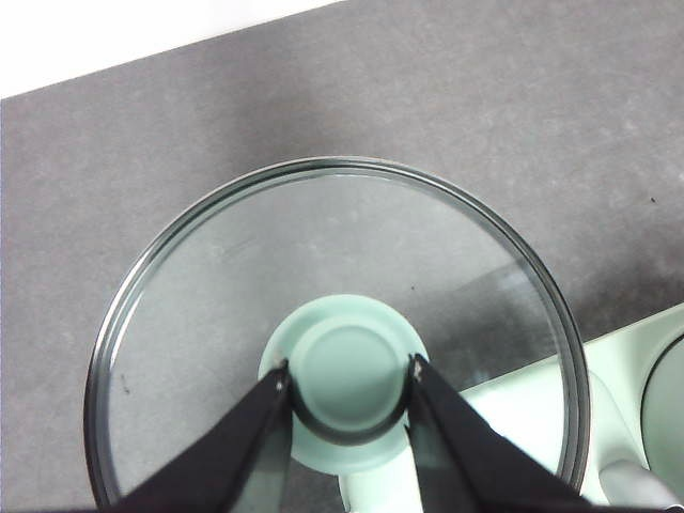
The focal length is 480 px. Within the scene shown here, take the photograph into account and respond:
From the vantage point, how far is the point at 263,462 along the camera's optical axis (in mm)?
90

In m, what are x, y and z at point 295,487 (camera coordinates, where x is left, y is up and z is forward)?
(0.039, -0.165, 0.347)

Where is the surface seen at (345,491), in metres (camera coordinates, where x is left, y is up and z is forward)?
(0.002, -0.132, 0.274)

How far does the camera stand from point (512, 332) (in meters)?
0.385

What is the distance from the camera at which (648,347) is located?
0.324m

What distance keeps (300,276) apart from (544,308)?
0.860 feet

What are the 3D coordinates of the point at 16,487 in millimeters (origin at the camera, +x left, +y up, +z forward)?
(236, -164, 342)

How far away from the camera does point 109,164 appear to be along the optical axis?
420mm

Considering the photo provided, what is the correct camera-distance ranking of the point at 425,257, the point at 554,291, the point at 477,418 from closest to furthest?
the point at 477,418 → the point at 554,291 → the point at 425,257

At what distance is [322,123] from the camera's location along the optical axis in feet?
1.436

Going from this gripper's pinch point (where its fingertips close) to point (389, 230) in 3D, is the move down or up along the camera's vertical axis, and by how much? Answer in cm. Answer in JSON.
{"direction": "up", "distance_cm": 5.2}

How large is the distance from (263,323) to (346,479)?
0.492ft

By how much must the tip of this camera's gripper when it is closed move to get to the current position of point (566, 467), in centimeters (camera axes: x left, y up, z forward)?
(-6.7, -3.6, 2.9)

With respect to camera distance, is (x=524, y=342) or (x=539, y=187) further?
(x=539, y=187)

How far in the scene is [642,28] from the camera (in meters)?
0.476

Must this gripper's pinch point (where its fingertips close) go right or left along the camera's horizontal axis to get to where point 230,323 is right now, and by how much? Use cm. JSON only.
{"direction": "left", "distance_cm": 9.5}

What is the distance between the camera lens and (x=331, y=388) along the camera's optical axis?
111 millimetres

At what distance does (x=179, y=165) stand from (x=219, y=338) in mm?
157

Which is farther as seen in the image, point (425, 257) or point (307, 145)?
point (307, 145)

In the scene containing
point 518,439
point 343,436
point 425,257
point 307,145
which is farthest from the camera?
point 307,145

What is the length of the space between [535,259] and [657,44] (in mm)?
436

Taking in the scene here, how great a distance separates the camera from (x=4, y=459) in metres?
0.348

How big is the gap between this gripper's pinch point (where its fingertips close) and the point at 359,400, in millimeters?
13

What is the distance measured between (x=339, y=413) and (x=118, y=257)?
34.3cm

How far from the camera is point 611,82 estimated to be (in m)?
0.455

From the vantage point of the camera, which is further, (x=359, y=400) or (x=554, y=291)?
(x=554, y=291)

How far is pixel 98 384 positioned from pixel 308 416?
8.0 cm
